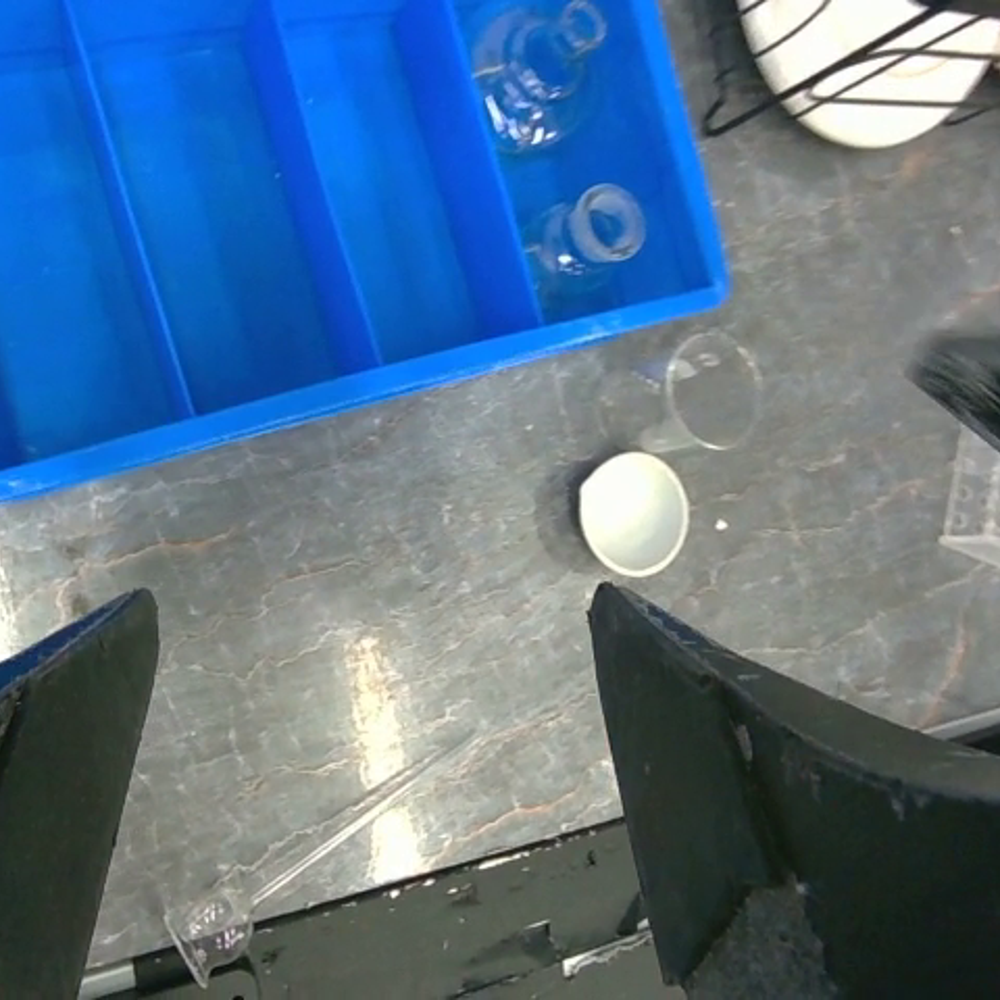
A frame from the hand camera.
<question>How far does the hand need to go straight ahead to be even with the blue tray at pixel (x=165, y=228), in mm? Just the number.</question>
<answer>260</answer>
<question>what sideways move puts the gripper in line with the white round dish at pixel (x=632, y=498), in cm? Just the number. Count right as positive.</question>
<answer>13.7</answer>
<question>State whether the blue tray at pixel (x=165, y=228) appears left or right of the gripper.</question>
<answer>left</answer>
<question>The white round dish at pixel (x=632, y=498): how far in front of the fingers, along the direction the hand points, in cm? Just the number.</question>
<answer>20.1</answer>
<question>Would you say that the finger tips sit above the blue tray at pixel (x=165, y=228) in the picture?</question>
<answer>no</answer>
